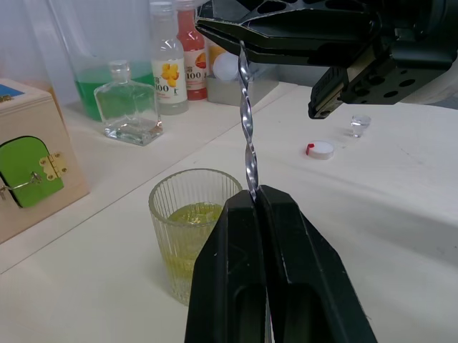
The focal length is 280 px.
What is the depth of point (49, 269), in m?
0.266
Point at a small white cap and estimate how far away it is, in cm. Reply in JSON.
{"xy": [318, 149], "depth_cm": 40.4}
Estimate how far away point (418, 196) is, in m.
0.328
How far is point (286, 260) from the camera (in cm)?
6.0
